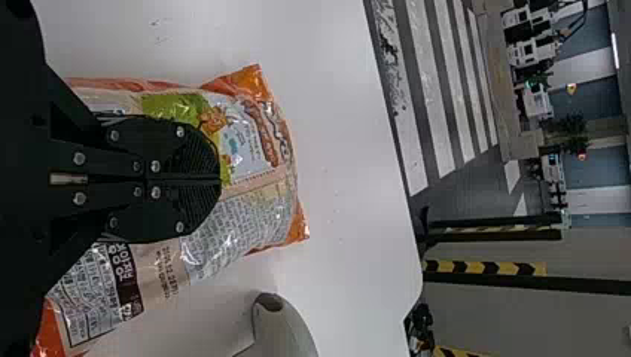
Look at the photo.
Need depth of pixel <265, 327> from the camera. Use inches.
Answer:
Around 9.8in.
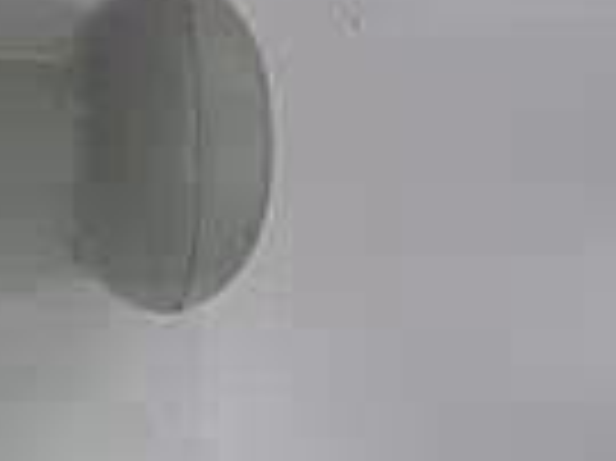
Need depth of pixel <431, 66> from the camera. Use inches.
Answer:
Around 12.9in.
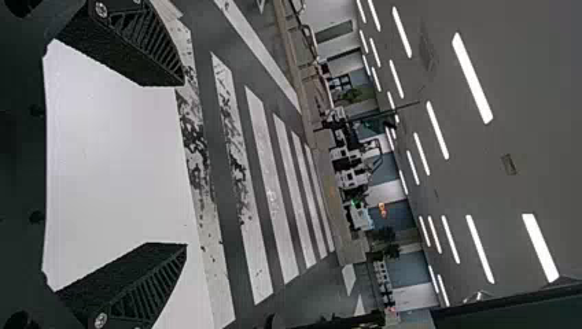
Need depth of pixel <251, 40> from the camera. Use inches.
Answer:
Around 172.4in.
